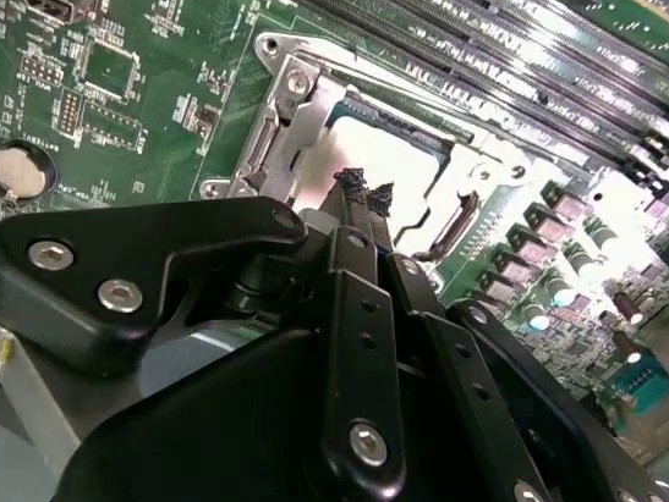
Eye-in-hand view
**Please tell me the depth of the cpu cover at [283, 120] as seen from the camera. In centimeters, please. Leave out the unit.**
15.9

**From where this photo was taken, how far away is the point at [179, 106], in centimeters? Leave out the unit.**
16.1

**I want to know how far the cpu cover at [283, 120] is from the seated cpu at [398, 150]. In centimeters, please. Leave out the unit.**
3.9

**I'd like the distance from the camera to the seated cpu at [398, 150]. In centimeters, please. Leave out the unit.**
15.9

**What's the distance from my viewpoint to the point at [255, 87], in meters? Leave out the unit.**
0.156

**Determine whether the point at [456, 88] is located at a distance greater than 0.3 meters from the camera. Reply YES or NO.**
NO

